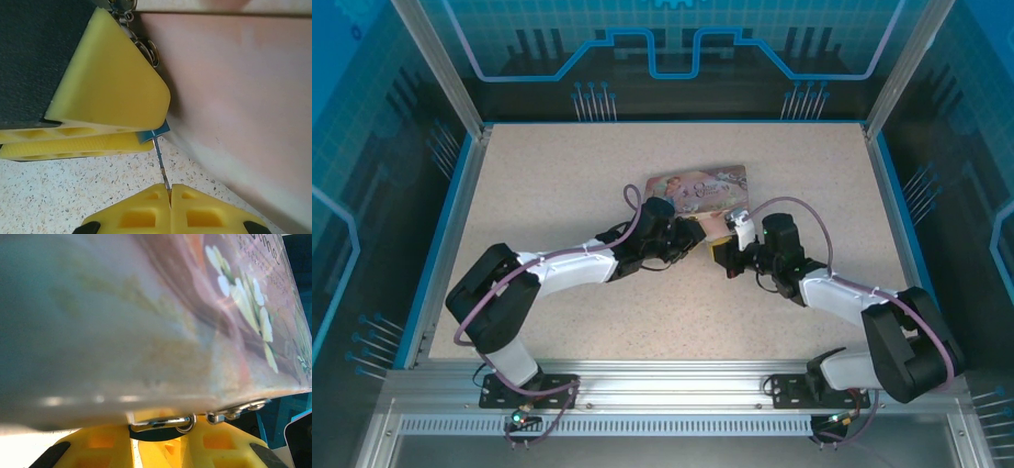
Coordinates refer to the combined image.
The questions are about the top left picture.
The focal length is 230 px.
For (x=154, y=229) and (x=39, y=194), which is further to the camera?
(x=39, y=194)

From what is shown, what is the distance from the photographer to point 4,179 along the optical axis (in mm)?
289

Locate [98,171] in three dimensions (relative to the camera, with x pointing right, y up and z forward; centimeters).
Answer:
(-5.8, -5.5, 23.9)

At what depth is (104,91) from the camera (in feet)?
0.214

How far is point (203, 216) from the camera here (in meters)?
0.072

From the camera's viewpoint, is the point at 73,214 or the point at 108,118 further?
the point at 73,214

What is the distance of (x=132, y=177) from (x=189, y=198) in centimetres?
14.5

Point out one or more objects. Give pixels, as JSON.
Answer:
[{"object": "key", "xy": [162, 164]}, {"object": "padlock", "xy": [160, 131]}]

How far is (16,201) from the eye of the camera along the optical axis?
0.262 metres

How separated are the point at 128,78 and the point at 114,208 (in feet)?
0.133

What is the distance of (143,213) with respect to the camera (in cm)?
7.3

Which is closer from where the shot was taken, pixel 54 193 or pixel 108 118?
pixel 108 118

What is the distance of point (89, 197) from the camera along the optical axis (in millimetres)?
227

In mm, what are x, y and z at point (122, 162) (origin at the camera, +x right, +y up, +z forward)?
(-33, -45, 233)

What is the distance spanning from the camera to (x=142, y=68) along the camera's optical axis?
0.256 ft

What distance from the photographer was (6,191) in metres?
0.276

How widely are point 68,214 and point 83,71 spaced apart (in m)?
0.206
